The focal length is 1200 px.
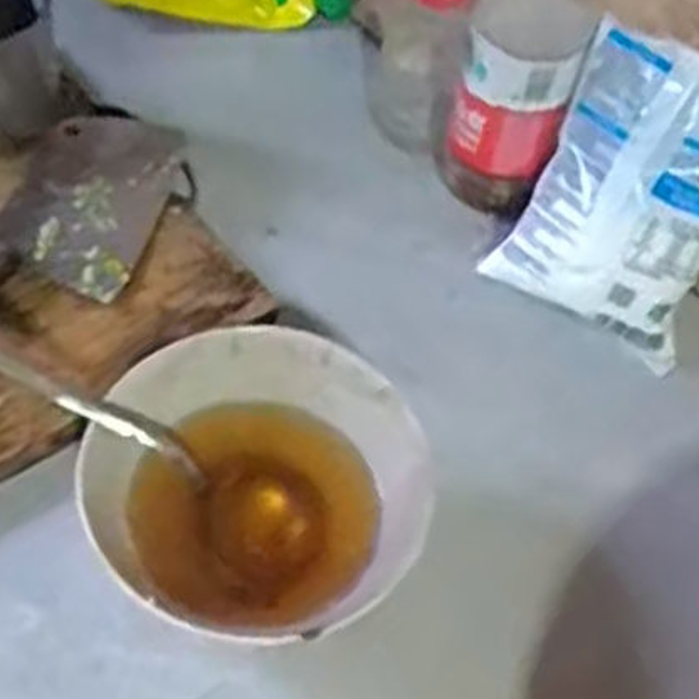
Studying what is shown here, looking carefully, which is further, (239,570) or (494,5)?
(494,5)

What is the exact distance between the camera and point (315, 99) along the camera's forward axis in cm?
80.7

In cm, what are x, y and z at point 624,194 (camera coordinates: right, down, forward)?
(14.1, -8.0, 61.3)

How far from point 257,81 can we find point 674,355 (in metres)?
0.349

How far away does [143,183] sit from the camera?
67.1 centimetres

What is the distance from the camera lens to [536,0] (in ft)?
1.972

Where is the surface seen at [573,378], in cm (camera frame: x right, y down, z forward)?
(12.0, 1.5, 64.4)

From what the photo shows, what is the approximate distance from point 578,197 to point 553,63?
72 mm

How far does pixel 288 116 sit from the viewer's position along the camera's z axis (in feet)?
2.693

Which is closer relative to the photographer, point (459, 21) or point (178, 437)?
point (178, 437)

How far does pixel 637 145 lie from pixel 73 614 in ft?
1.172

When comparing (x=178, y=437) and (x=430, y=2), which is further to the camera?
(x=430, y=2)

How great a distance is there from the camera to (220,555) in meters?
0.526

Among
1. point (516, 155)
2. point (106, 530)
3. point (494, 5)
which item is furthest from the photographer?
point (516, 155)

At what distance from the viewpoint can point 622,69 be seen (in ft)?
2.018

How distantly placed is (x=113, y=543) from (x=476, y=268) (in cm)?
27.5

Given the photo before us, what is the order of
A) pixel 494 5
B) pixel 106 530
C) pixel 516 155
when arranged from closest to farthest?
1. pixel 106 530
2. pixel 494 5
3. pixel 516 155

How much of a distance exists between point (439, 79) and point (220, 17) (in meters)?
0.180

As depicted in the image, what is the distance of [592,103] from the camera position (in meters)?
0.623

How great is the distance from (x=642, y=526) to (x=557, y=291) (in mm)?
132

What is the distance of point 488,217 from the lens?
2.282 feet

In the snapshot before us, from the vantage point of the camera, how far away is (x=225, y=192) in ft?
2.279

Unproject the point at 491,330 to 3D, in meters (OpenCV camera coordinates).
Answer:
(0.079, -0.011, 0.666)
